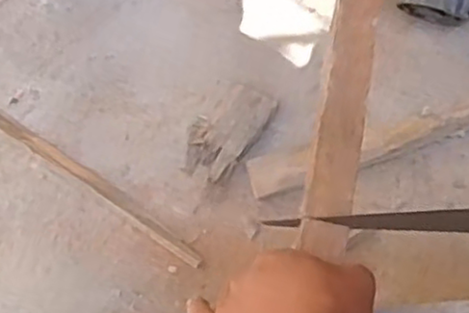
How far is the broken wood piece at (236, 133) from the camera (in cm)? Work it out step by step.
Endpoints: (254, 88), (190, 174)
True size ~ 11.4 cm
Apparent size = sqrt((254 - 190)**2 + (174 - 88)**2) = 107 px
Focal length ~ 700 px
Depth = focal length * true size / apparent size = 700 * 11.4 / 107 = 74.6 cm
